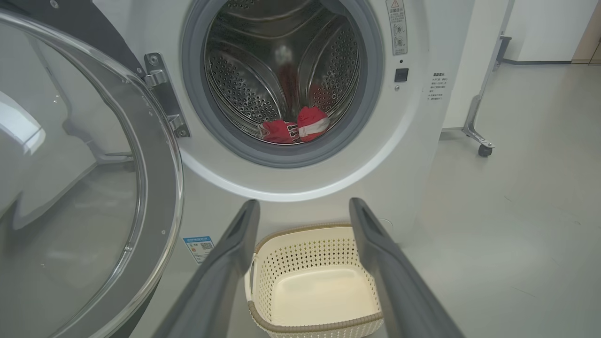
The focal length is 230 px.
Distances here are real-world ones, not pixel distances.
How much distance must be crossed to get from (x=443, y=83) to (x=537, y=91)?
6.813 ft

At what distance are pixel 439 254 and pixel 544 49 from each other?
3.188m

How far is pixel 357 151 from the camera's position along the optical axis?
1.451ft

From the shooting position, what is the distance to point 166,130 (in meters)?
0.241

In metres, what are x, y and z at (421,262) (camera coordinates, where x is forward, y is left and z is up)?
(0.570, -0.305, -0.240)

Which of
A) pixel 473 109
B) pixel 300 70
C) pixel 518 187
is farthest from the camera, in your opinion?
pixel 473 109

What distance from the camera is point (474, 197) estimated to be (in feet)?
2.496

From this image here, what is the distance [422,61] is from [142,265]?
0.472 meters

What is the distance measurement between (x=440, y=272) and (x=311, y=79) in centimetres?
59.3

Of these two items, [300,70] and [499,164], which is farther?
[499,164]

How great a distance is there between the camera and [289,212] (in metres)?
0.492

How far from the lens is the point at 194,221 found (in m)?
0.484

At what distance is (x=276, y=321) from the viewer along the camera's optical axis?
471 millimetres

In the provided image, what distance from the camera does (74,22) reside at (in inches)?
8.10

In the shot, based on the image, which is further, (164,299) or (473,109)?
(473,109)

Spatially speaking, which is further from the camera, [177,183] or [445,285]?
[445,285]

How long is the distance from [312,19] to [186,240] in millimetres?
594

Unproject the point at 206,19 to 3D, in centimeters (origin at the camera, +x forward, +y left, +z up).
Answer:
(30.7, 12.8, 20.3)

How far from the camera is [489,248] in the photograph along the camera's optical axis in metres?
0.591

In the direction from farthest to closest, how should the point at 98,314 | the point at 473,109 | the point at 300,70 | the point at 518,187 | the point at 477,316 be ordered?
the point at 473,109, the point at 518,187, the point at 300,70, the point at 477,316, the point at 98,314

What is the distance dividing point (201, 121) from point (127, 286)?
9.97 inches

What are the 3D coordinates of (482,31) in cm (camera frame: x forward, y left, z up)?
(82.4, -69.1, 51.3)

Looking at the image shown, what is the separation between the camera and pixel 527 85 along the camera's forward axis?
70.82 inches
